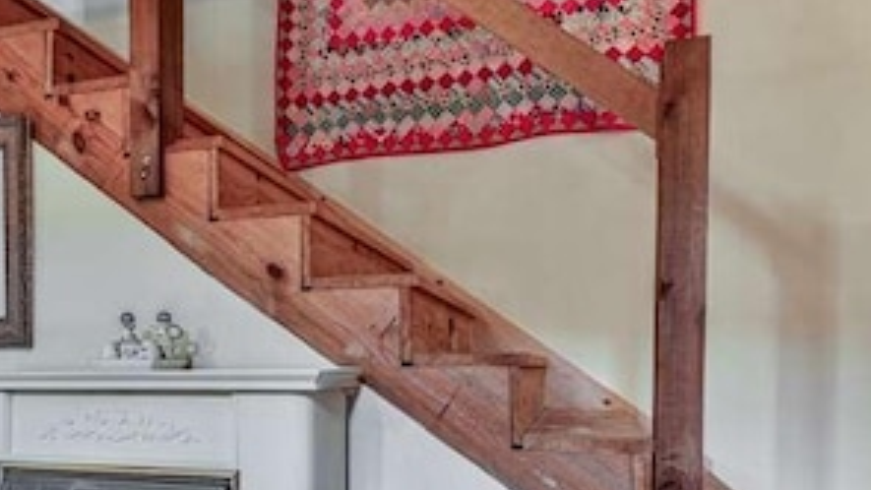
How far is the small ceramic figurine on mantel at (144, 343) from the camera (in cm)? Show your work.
Endpoints: (105, 347), (195, 357)
Real span: about 24.5 cm
Apparent span = sqrt((195 - 105)^2 + (357 - 347)^2) = 91 px
Focal length: about 740 px
Distance = focal length * real span / apparent span = 740 * 24.5 / 91 = 199.2 cm
